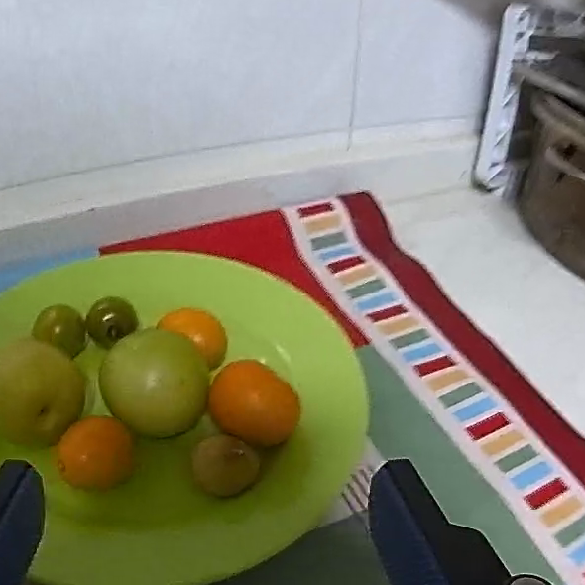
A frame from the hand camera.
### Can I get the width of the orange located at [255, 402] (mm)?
approximately 41 millimeters

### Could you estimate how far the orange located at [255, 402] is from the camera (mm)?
approximately 259 millimeters

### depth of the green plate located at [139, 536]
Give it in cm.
approximately 23.4 centimeters

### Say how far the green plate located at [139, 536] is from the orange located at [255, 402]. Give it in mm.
approximately 75 millimeters

